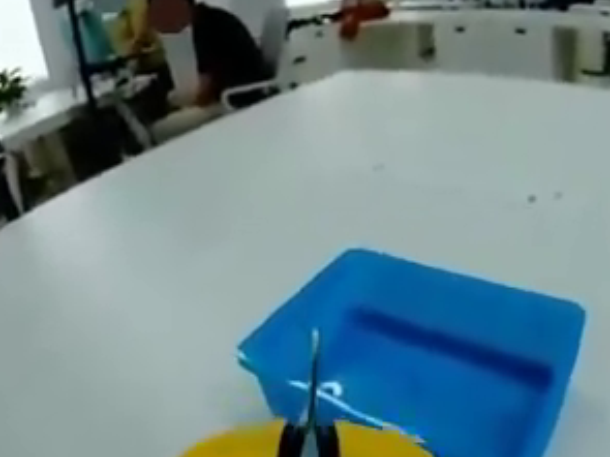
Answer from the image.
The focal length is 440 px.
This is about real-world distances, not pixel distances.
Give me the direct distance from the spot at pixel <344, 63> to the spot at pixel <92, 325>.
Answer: 3054 millimeters
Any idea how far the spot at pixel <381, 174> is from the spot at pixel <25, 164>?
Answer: It's about 3151 millimeters.
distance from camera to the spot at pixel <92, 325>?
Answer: Approximately 359 millimeters.
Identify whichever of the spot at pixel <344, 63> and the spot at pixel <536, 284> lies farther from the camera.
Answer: the spot at pixel <344, 63>
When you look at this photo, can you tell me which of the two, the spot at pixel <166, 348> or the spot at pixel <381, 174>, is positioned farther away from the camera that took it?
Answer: The spot at pixel <381, 174> lies farther out.
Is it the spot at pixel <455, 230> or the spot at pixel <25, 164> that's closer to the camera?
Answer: It's the spot at pixel <455, 230>.
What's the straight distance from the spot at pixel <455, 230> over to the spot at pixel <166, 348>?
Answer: Roughly 276 millimeters in a straight line.
